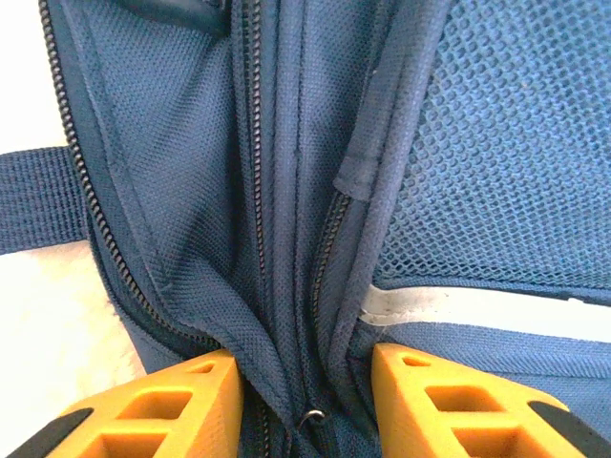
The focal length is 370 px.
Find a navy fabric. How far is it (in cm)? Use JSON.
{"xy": [26, 228], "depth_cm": 9.7}
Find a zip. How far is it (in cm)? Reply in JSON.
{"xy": [206, 343], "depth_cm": 9.6}
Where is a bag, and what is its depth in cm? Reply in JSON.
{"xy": [312, 181], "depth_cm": 9.0}
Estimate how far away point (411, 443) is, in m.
0.06
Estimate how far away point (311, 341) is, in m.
0.10
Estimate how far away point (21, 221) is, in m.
0.10
